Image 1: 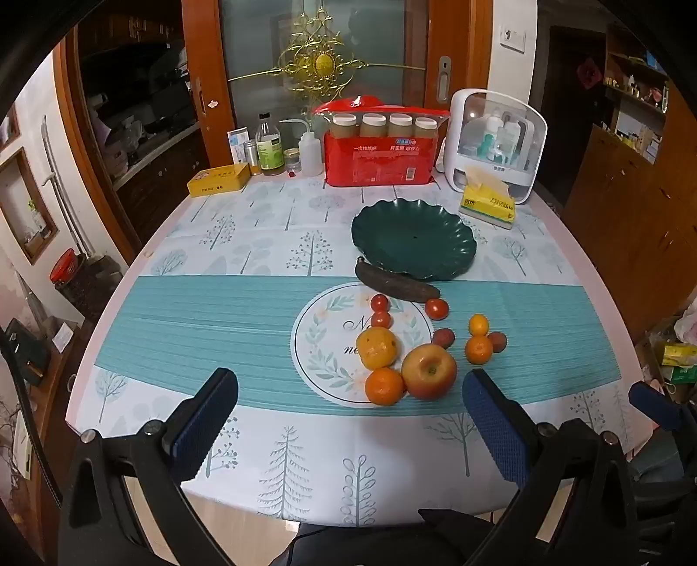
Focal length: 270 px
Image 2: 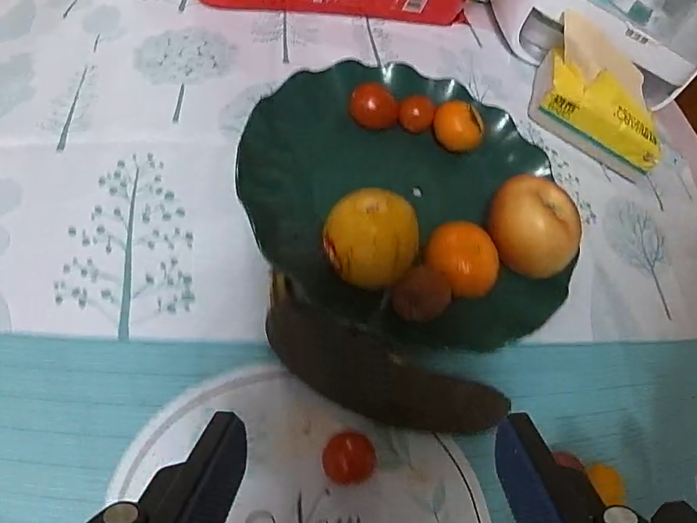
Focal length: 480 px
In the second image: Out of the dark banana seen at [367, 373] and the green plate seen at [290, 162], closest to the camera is the dark banana.
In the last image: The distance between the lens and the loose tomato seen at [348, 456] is 22.0 cm.
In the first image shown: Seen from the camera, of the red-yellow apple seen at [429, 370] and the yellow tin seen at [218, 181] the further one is the yellow tin.
